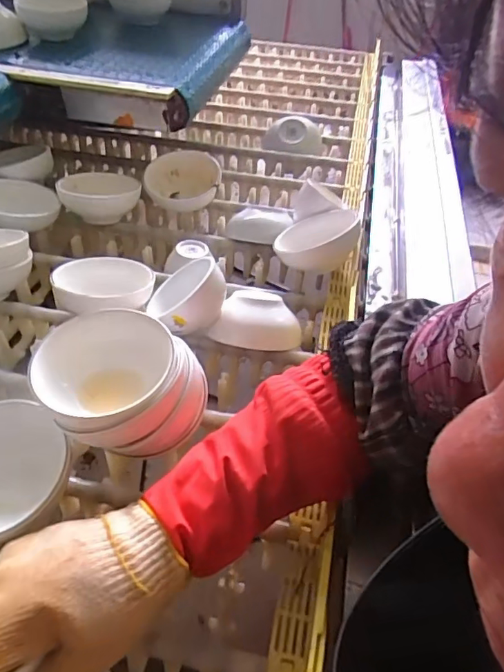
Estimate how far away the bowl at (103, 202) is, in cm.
74.7
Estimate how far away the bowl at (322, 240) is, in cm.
65.7
